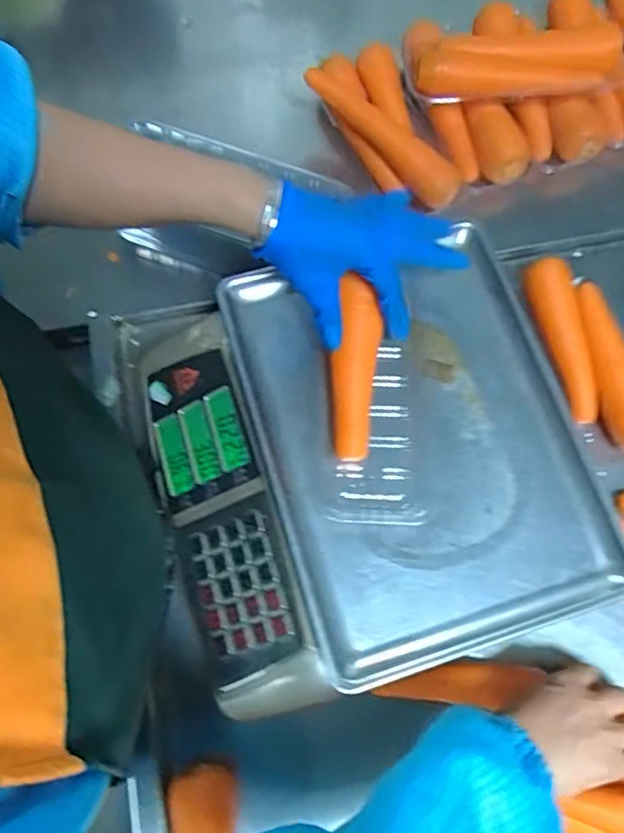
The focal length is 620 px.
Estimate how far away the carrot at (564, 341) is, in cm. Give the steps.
Edges: (544, 257), (583, 425)
Real span: about 16.9 cm
Span in pixels = sqrt((583 - 544)^2 + (425 - 257)^2) = 172 px
Distance from the camera = focal length * real span / span in pixels = 620 * 16.9 / 172 = 60.9 cm
